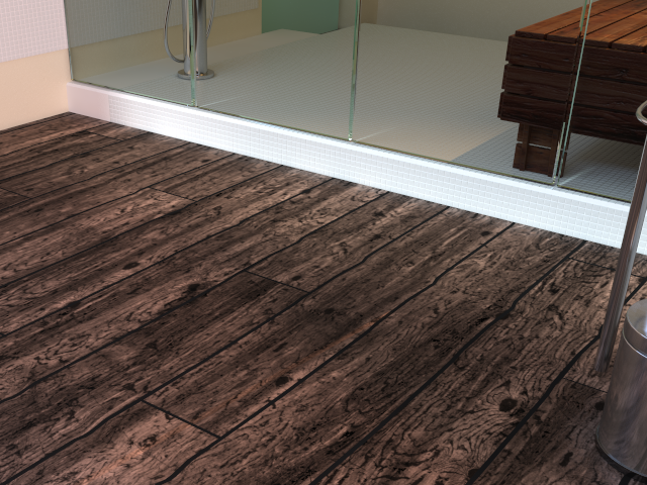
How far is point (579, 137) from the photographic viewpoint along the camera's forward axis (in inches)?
99.4

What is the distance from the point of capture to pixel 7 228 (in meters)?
2.54

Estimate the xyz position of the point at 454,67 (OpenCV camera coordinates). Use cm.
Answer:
(38, -51, 265)

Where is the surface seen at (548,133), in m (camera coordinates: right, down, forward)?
(0.63, -0.31, 2.57)

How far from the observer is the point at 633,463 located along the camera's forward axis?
1.63 metres

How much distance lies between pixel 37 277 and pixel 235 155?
3.63 ft

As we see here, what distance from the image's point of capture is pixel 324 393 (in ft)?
6.04

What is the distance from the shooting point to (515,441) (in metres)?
1.73

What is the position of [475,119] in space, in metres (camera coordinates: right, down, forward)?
(0.45, -0.36, 2.68)

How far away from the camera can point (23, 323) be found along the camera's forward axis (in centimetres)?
205

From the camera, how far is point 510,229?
8.70 ft

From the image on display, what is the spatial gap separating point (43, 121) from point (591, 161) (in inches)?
83.5

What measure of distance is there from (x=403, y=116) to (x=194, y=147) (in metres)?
0.86

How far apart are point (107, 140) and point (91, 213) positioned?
28.6 inches

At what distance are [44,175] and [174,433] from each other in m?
1.54

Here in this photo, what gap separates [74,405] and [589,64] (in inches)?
62.8

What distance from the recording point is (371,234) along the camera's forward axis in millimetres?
2586

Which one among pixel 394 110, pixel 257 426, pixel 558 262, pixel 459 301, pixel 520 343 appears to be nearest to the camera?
pixel 257 426

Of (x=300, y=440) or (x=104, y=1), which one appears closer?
(x=300, y=440)

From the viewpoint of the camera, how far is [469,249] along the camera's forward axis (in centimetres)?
252

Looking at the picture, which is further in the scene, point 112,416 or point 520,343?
point 520,343

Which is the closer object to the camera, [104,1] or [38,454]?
[38,454]

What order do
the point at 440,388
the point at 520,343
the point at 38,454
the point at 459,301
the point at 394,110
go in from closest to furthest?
1. the point at 38,454
2. the point at 440,388
3. the point at 520,343
4. the point at 459,301
5. the point at 394,110
